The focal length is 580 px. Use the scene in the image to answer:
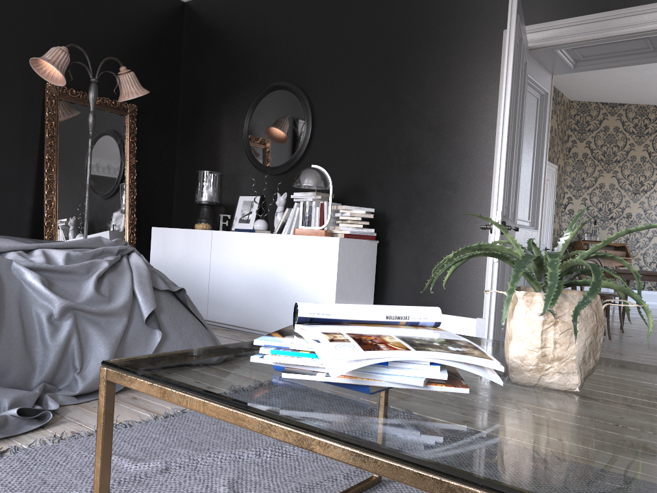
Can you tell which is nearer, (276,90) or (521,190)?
(521,190)

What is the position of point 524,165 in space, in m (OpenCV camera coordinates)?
(1.55, -0.64, 4.58)

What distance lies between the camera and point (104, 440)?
1.14 meters

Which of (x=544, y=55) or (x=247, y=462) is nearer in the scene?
(x=247, y=462)

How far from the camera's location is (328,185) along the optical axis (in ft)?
15.5

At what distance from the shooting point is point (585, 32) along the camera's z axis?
4049 mm

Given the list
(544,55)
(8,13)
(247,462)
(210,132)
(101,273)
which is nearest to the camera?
(247,462)

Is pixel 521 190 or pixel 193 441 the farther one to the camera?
pixel 521 190

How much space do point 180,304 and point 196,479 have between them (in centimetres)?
168

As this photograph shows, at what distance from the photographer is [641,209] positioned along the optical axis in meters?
11.2

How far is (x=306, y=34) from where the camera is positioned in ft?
18.4

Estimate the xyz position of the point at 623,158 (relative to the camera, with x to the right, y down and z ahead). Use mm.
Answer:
(5701, -1692, 11172)

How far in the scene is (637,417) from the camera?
979mm

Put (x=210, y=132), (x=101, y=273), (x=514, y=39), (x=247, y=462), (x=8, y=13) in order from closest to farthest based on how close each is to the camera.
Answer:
(x=247, y=462)
(x=101, y=273)
(x=514, y=39)
(x=8, y=13)
(x=210, y=132)

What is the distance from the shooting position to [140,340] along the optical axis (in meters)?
3.11

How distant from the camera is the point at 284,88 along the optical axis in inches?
225

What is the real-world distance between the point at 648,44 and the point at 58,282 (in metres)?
4.18

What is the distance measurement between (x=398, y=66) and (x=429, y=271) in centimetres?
178

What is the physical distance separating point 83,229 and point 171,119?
5.63 ft

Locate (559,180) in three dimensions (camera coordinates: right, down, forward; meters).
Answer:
(4.40, -1.26, 10.98)

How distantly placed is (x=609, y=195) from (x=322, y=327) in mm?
11543

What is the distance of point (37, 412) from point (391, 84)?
378cm

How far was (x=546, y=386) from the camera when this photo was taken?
1.15 m
